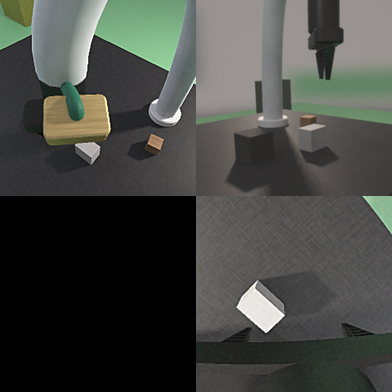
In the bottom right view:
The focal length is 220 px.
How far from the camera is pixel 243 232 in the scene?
0.915 ft

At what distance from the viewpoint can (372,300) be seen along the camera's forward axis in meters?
0.321

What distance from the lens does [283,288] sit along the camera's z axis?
0.305 m

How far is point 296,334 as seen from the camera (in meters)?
0.327

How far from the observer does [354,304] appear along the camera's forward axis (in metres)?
0.320

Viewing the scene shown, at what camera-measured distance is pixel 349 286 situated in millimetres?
312

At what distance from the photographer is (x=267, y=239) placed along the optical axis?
284 mm
